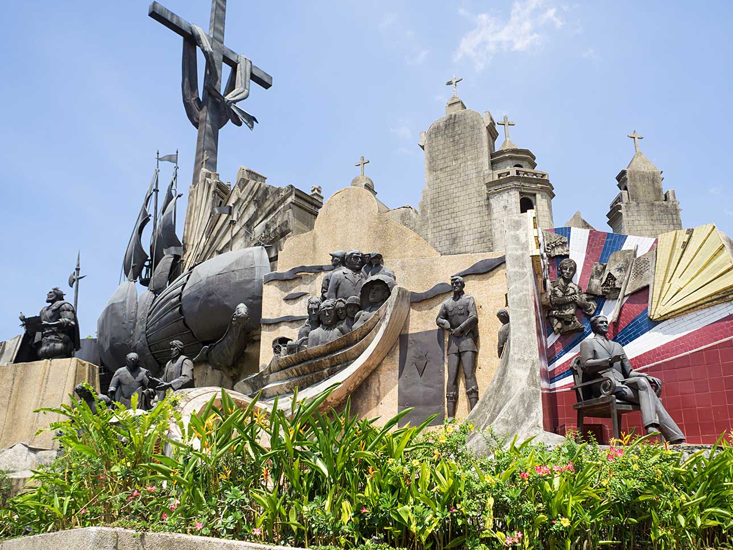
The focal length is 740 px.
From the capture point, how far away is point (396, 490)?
4758 millimetres

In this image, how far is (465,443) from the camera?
5.65 m

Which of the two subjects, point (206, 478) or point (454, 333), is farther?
point (454, 333)

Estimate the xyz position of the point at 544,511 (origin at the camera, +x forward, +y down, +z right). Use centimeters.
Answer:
(481, 154, 116)

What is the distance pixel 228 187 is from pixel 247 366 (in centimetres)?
663

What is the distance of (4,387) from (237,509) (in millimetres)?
8986

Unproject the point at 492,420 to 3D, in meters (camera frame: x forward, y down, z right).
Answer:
(7.92, 1.57, 1.35)

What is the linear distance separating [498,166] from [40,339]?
61.5 feet

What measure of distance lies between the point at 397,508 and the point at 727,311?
604 centimetres

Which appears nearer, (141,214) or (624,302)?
(624,302)

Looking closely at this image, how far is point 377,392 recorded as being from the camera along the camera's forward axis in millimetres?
9768

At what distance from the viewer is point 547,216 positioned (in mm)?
25852

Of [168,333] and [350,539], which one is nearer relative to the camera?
[350,539]

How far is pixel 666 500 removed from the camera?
16.4 feet

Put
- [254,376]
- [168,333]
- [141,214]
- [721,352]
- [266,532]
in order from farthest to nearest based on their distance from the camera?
[141,214] → [168,333] → [254,376] → [721,352] → [266,532]

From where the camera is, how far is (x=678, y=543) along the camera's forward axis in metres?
4.96

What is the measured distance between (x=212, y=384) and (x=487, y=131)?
1777 centimetres

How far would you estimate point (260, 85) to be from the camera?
933 inches

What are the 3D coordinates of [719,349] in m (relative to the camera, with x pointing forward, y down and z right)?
(8.76, 0.89, 4.21)

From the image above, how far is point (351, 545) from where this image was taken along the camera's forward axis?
449 centimetres

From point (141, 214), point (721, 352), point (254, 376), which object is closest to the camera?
point (721, 352)

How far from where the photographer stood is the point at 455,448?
5.31m

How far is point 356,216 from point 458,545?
25.3 ft
